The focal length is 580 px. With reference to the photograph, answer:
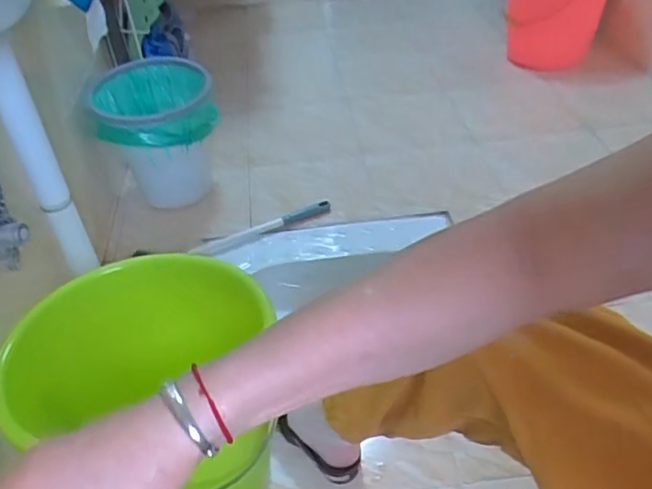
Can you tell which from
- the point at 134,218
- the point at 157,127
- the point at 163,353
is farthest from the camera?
the point at 134,218

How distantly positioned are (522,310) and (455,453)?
1.943 feet

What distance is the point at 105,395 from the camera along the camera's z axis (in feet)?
2.580

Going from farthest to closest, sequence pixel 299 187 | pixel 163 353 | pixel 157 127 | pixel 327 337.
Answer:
pixel 299 187
pixel 157 127
pixel 163 353
pixel 327 337

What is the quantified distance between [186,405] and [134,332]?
0.512 meters

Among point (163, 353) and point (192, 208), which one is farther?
point (192, 208)

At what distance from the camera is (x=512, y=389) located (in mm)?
451

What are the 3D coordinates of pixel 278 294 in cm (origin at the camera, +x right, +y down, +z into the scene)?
(-10.3, 10.8, 123.5)

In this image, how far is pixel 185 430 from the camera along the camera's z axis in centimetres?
28.9

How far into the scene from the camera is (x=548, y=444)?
43.9cm

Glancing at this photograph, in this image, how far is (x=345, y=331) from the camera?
1.037ft

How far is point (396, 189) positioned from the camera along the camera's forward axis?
1.453 metres

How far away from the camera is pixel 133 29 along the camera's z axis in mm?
1373

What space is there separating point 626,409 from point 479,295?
190 mm

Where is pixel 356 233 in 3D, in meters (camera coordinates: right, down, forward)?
(0.066, -0.025, 1.264)

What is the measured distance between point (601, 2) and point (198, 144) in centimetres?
131.9

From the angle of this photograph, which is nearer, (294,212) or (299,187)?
(294,212)

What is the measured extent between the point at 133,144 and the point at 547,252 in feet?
3.297

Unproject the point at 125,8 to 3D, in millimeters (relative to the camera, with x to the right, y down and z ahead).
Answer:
(-469, -552, 1355)

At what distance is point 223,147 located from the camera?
142.3 cm

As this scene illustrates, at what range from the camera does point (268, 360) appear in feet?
1.009

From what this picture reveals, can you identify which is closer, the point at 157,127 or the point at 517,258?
the point at 517,258

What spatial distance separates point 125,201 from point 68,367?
22.17 inches
